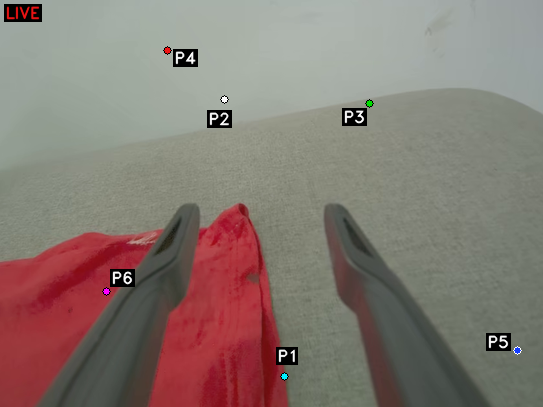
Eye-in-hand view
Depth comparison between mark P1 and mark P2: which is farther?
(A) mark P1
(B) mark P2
(B)
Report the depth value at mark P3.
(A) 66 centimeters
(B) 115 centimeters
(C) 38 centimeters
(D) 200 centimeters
(C)
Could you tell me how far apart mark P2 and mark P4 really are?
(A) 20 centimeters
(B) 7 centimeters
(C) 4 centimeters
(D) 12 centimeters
(D)
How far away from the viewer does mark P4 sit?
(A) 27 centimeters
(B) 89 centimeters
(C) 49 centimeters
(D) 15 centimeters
(C)
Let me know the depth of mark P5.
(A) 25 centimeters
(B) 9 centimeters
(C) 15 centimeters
(C)
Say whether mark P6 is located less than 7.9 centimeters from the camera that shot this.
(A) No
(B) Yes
(A)
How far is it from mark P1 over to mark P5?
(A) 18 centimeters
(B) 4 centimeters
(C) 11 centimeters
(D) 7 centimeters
(C)
